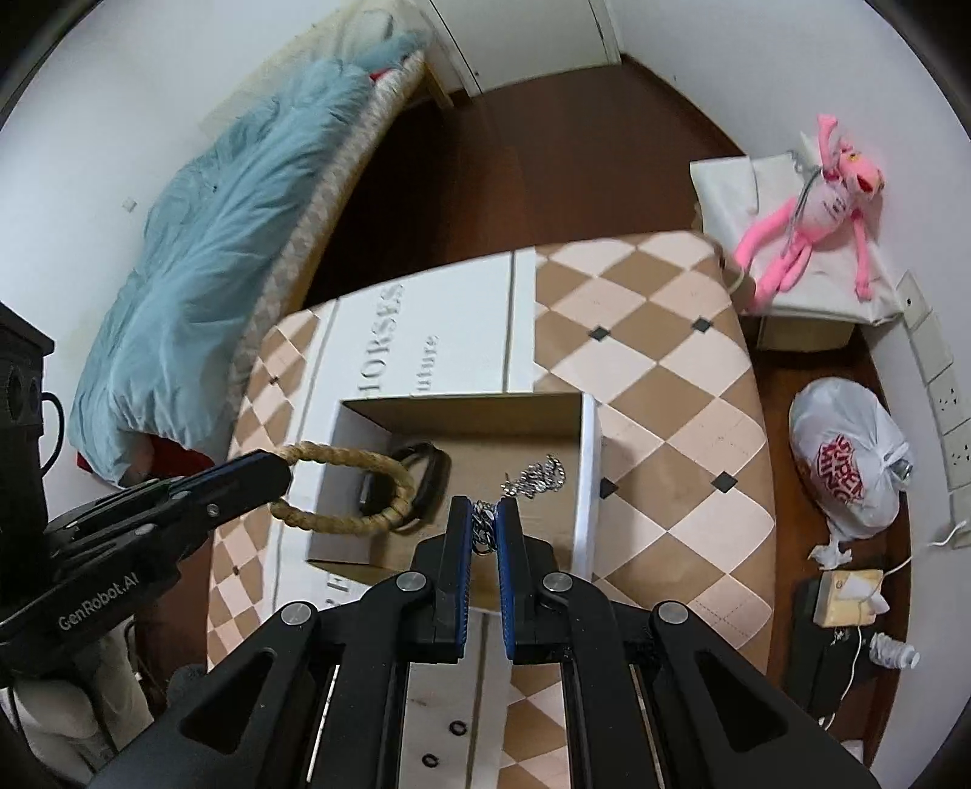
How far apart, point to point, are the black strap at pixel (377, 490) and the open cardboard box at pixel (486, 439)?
My estimate is 91mm.

